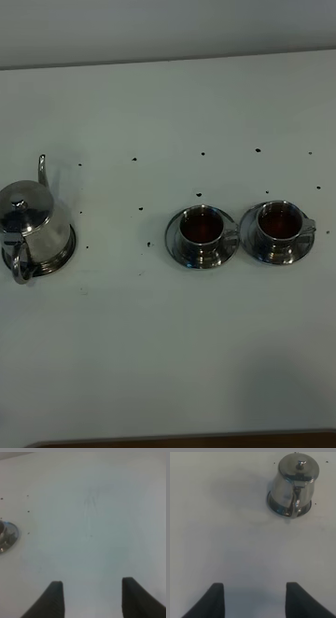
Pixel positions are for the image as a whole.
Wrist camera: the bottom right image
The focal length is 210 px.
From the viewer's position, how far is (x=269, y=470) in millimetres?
491

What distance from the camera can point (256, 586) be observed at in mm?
342

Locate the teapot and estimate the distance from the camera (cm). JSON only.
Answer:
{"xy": [294, 483], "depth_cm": 35.1}

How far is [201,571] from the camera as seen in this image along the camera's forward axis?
35.2 centimetres

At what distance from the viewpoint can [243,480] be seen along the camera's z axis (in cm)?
47.0

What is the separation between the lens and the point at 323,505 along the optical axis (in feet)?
1.44

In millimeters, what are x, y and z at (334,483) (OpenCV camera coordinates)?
(181, -114, 476)

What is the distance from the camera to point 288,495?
37.8cm

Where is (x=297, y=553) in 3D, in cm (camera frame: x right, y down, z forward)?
(7.9, 3.4, 37.7)

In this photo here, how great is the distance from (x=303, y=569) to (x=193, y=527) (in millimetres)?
215

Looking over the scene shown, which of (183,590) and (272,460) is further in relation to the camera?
(272,460)

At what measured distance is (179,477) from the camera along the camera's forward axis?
47.0 centimetres

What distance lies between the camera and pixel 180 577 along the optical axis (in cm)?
34.6

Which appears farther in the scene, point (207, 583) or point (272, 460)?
point (272, 460)

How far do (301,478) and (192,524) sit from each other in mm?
216

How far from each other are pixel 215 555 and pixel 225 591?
0.07 m

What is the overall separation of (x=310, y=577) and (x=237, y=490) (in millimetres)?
233
